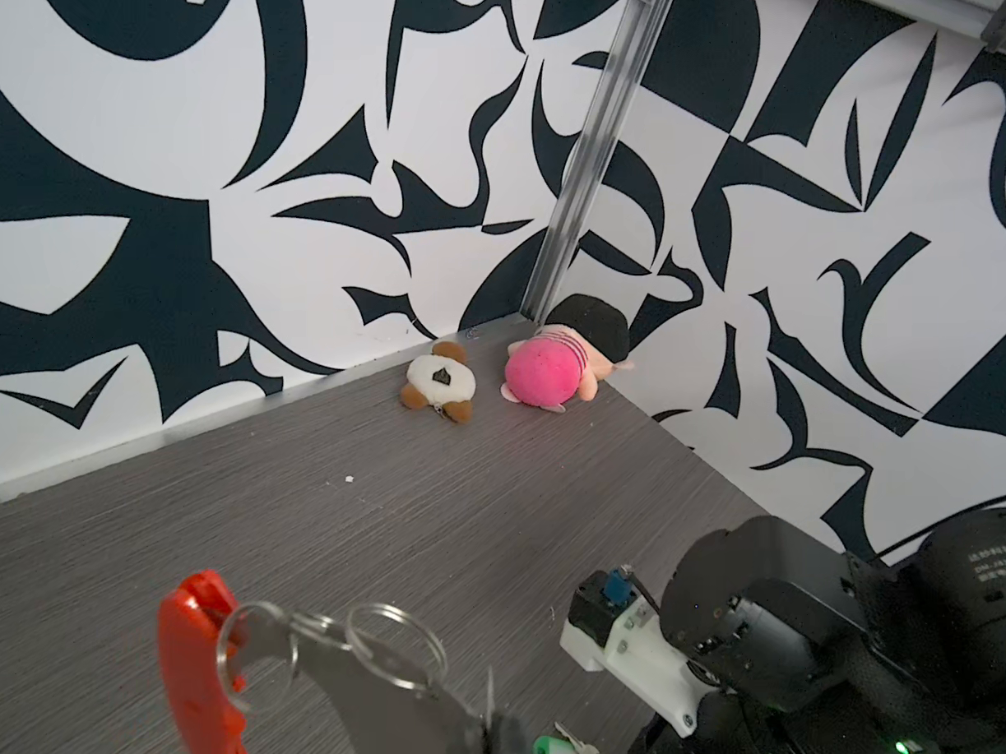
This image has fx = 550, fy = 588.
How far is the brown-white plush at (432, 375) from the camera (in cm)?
59.7
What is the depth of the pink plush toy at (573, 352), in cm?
68.8
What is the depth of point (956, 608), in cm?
20.5
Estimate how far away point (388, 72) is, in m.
0.470
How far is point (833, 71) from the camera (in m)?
0.545
